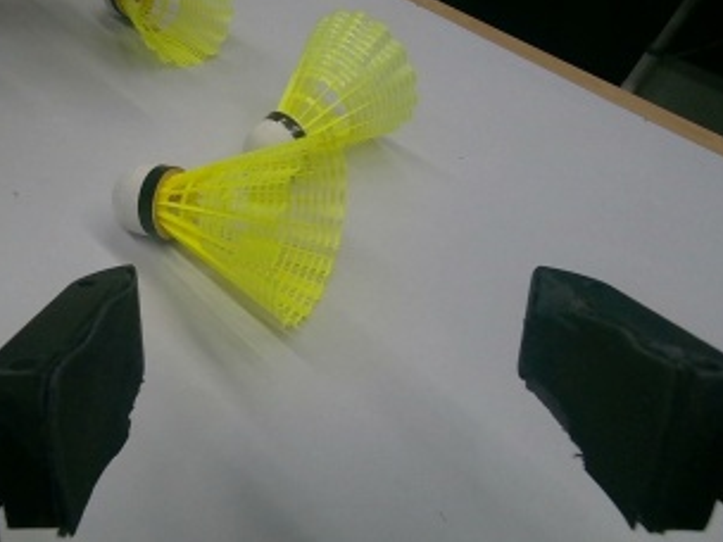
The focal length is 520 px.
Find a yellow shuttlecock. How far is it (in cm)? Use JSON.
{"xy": [348, 101], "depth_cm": 22.9}
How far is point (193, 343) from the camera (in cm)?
16.7
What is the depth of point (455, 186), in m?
0.257
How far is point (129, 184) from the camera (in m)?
0.180
